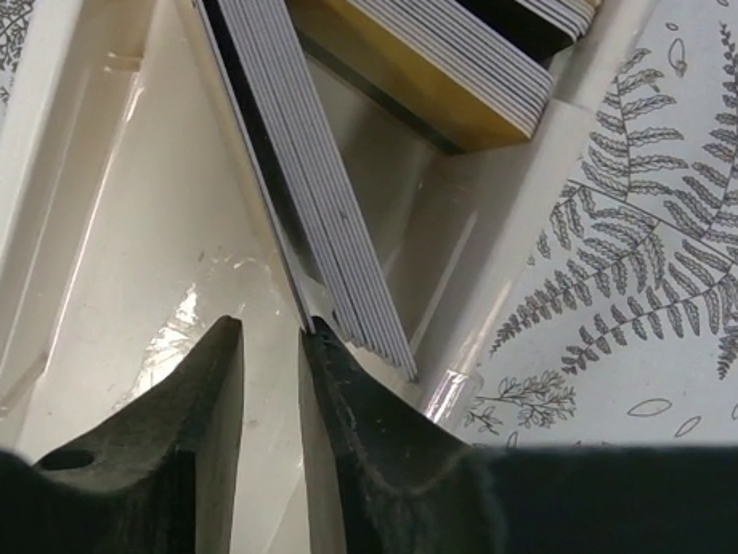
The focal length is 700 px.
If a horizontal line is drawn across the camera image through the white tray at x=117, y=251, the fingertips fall below it.
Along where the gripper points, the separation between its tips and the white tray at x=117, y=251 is 0.04 metres.
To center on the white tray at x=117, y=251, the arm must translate left.
